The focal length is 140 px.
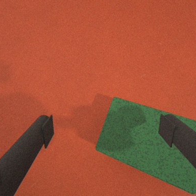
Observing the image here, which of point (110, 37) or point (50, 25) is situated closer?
point (110, 37)

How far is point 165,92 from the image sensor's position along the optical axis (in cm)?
20.5

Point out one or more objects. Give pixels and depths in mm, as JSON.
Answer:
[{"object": "sponge", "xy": [145, 144], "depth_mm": 159}]

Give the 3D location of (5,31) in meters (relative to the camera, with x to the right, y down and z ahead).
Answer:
(-0.219, -0.157, 0.339)

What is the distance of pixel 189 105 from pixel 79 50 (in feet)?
0.645

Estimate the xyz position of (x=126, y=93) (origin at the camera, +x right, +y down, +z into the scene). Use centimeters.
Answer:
(4.3, -0.7, 22.1)

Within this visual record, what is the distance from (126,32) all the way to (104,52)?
5.0 centimetres

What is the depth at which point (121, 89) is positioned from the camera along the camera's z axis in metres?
0.224

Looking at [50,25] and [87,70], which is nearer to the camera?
[87,70]

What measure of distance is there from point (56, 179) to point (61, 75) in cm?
16.9

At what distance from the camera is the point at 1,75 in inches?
12.03

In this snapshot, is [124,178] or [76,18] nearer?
[124,178]

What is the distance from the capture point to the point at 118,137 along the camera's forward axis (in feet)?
0.555

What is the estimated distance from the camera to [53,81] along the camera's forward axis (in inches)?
10.38

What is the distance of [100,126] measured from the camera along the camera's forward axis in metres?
0.218

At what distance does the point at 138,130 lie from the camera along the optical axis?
16.5 cm

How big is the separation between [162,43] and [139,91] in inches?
3.36

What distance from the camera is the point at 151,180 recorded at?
0.600ft
